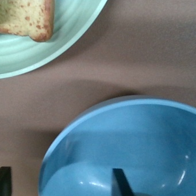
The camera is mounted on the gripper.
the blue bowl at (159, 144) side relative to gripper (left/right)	right
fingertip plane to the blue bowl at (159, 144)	2.6 cm
